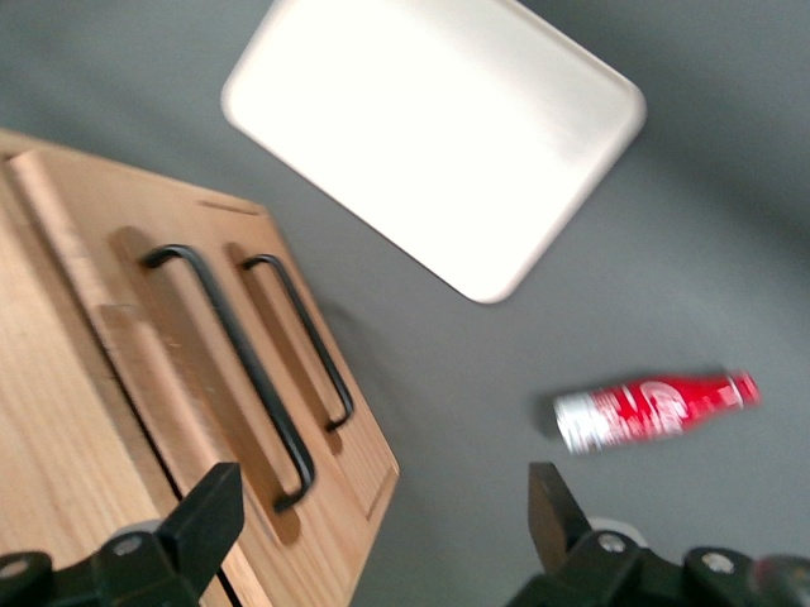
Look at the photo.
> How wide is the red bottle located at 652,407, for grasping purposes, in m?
0.060 m.
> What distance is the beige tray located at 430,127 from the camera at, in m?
0.511 m.
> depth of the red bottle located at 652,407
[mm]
483 mm.
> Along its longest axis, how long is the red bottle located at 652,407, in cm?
20.0 cm.
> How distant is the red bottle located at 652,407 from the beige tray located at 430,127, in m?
0.364 m.
